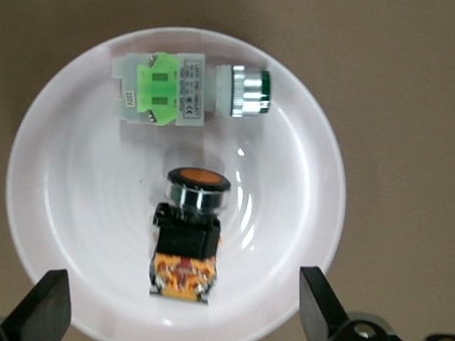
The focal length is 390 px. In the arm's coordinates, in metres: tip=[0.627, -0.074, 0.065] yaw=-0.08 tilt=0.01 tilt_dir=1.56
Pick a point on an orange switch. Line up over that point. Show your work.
Orange switch: at (191, 232)
Going straight down, the gripper lands at: (189, 235)
Gap right in the image ≈ 0.001 m
Gap up in the image ≈ 0.001 m
Image right, in the arm's axes = (cos(yaw), sin(yaw)) = (cos(-0.08), sin(-0.08)) = (0.997, -0.080)
Image up, in the arm's axes = (-sin(yaw), cos(yaw)) = (0.080, 0.997)
Move = gap right × image right + gap up × image up = 0.001 × (0.997, -0.080) + 0.001 × (0.080, 0.997) = (0.001, 0.001) m
New position = tip + move = (0.627, -0.074) + (0.001, 0.001) = (0.628, -0.073) m
Distance to move = √(0.001² + 0.001²) = 0.001 m
Already lined up (within 0.02 m)? 0.001 < 0.02, so yes
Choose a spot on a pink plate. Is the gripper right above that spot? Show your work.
Pink plate: at (67, 192)
Going straight down, the gripper lands at: (189, 235)
Gap right in the image ≈ -0.073 m
Gap up in the image ≈ 0.018 m
Image right, in the arm's axes = (cos(yaw), sin(yaw)) = (cos(-0.08), sin(-0.08)) = (0.997, -0.080)
Image up, in the arm's axes = (-sin(yaw), cos(yaw)) = (0.080, 0.997)
Move = gap right × image right + gap up × image up = -0.073 × (0.997, -0.080) + 0.018 × (0.080, 0.997) = (-0.071, 0.024) m
New position = tip + move = (0.627, -0.074) + (-0.071, 0.024) = (0.556, -0.050) m
Distance to move = √((-0.071)² + 0.024²) = 0.075 m
Lined up (within 0.02 m)? 0.075 ≥ 0.02, so no
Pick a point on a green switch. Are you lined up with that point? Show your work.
Green switch: at (188, 91)
Going straight down, the gripper lands at: (189, 235)
Gap right in the image ≈ 0.001 m
Gap up in the image ≈ 0.076 m
Image right, in the arm's axes = (cos(yaw), sin(yaw)) = (cos(-0.08), sin(-0.08)) = (0.997, -0.080)
Image up, in the arm's axes = (-sin(yaw), cos(yaw)) = (0.080, 0.997)
Move = gap right × image right + gap up × image up = 0.001 × (0.997, -0.080) + 0.076 × (0.080, 0.997) = (0.007, 0.076) m
New position = tip + move = (0.627, -0.074) + (0.007, 0.076) = (0.634, 0.002) m
Distance to move = √(0.007² + 0.076²) = 0.076 m
Lined up (within 0.02 m)? 0.076 ≥ 0.02, so no
